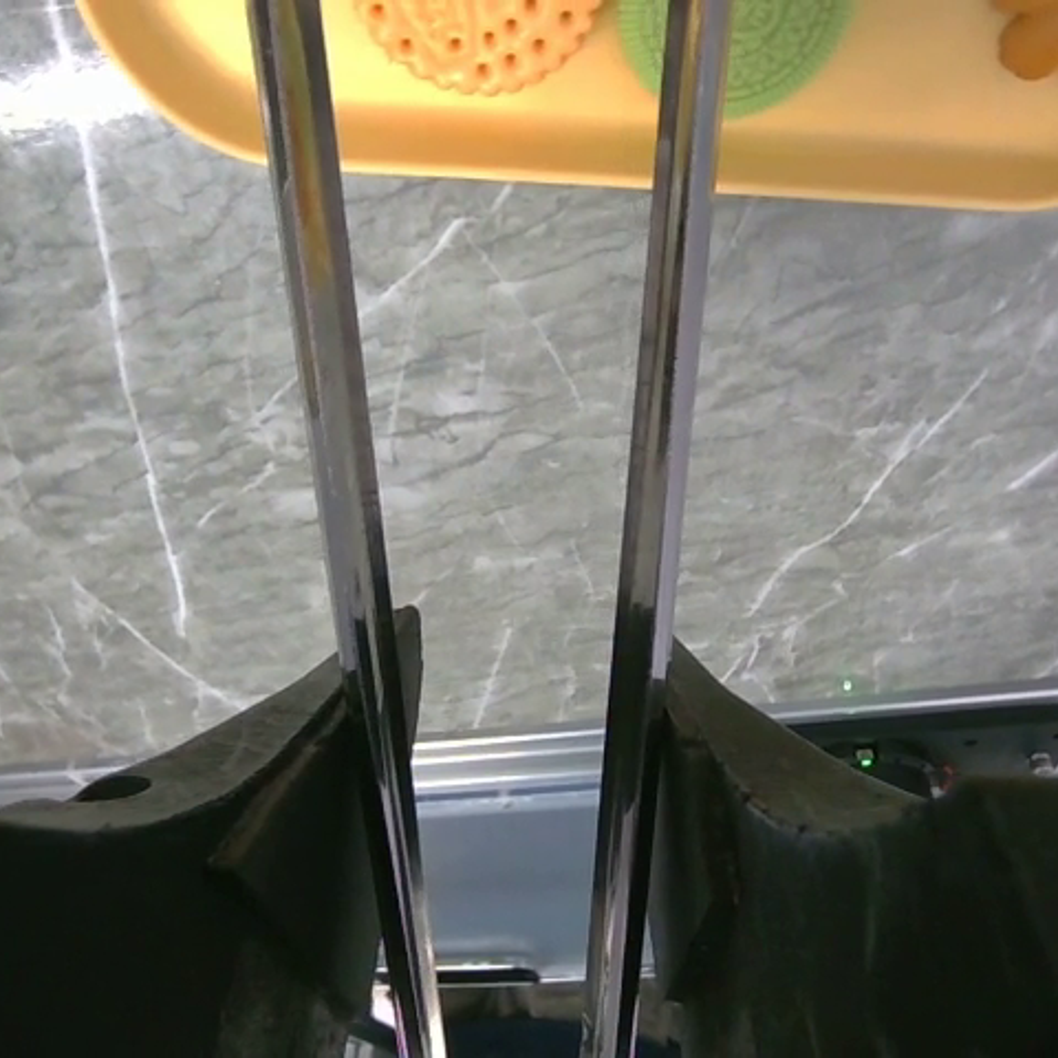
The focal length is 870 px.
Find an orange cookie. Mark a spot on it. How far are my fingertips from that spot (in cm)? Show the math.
Where the fingertips would meet: pixel (518, 632), depth ≈ 14.9 cm
Orange cookie: pixel (472, 45), depth ≈ 16.0 cm
Ahead = object depth − fingertip depth = 16.0 − 14.9 = 1.1 cm
Right of the fingertips ≈ -0.9 cm
Down from the fingertips ≈ -10.8 cm
Straight-line distance = √(ahead² + right² + down²) = √(1.1² + (-0.9)² + (-10.8)²) = 10.9 cm
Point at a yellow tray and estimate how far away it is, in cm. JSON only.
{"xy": [913, 115], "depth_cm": 18.2}
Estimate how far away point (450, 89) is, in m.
0.167
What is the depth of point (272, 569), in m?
0.314
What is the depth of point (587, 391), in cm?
24.7
